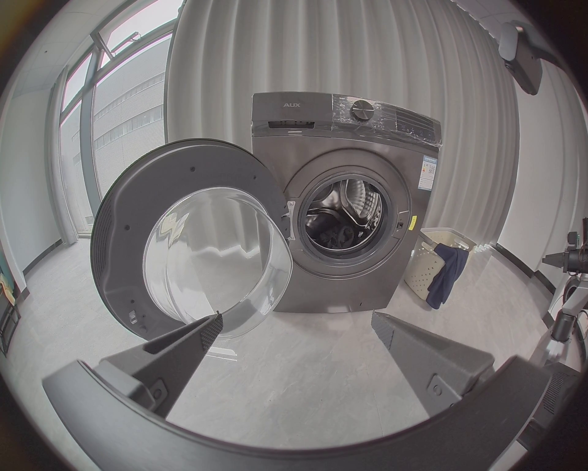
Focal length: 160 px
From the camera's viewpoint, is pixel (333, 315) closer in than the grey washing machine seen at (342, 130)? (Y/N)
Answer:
N
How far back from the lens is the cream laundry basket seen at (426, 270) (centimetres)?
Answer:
69.4 cm
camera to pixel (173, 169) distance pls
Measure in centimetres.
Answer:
18.7 cm
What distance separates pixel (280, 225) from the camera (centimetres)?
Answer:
42.6 cm
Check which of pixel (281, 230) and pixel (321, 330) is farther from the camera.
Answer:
pixel (321, 330)
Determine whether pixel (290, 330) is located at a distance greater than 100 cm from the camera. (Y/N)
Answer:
N
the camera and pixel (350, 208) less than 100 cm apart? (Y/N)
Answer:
Y
